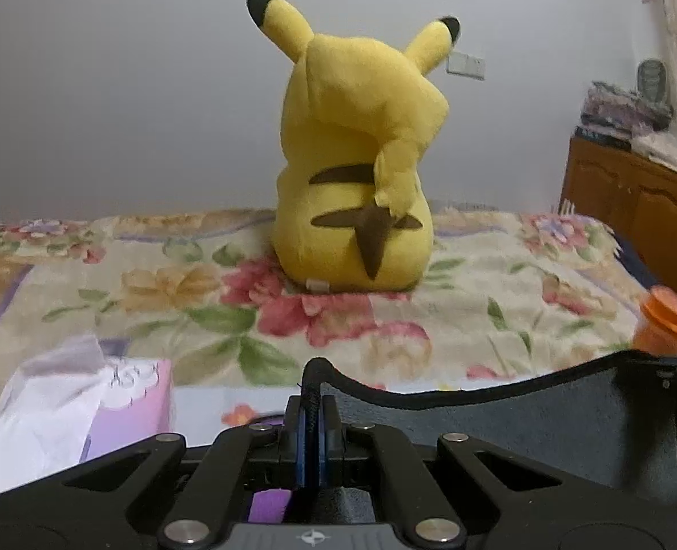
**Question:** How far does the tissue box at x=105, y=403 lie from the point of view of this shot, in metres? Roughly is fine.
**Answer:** 0.23 m

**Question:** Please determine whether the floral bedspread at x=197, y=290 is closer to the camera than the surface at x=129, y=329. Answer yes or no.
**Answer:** No

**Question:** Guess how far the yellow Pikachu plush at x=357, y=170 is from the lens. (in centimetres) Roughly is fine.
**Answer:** 54 cm

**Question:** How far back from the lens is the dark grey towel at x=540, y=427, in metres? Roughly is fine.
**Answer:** 0.20 m

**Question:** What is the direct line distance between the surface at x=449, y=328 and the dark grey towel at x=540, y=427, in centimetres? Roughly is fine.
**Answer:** 33 cm

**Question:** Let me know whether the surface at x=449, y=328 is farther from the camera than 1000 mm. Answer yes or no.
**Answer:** No

